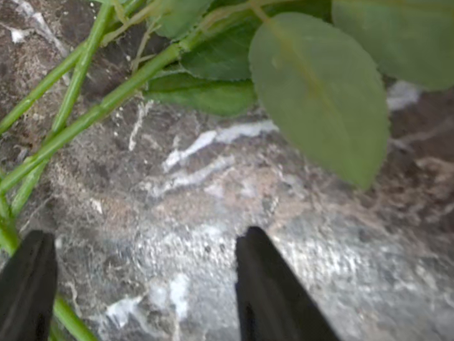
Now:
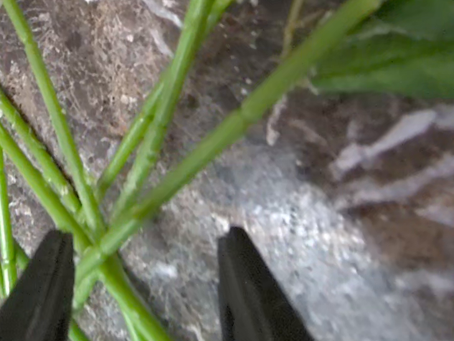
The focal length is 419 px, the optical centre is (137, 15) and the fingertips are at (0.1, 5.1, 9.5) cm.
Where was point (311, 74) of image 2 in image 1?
[144, 89]
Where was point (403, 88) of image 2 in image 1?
[183, 103]
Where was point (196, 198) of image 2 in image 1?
[80, 188]
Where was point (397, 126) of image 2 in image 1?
[197, 140]
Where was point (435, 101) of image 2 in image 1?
[214, 124]
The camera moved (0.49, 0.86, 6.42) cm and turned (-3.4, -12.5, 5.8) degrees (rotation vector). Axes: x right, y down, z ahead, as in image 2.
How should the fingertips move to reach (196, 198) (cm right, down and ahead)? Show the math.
Same point in image 1: (80, 188)
Lens distortion: small, but non-square pixels can throw off triangulation
Depth ≈ 13.3 cm
Right of the camera ≈ 1.9 cm
Down from the camera ≈ 5.4 cm
Offset = (right, down, depth) − fingertips = (1.9, 5.4, 13.3) − (0.1, 5.1, 9.5) = (1.8, 0.3, 3.8) cm
Between the fingers? no
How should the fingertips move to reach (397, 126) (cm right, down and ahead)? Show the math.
Same point in image 1: (197, 140)
Lens distortion: small
Corrected for the turn = (197, 140) rotated by (3.4, 12.5, -5.8) degrees = (305, 108)
Shift in x = 305 − 397 = -92 px
Pixels from centre = 305 − 137 = 168 px
Depth = (focal length × move right − pixels from centre × move ahead) / shift = (419 × 0.49 − 168 × 6.42) / (-92) = (205.31 − 1078.56) / (-92) = -873.25 / (-92) = 9.5 cm
Right of the camera = (x − centre x) × depth / focal length = (397 − 137) × 9.5 / 419 = 5.9 cm
Down from the camera = (y − centre y) × depth / focal length = (126 − 15) × 9.5 / 419 = 2.5 cm
Offset = (right, down, depth) − fingertips = (5.9, 2.5, 9.5) − (0.1, 5.1, 9.5) = (5.8, -2.6, 0.0) cm
Between the fingers? no
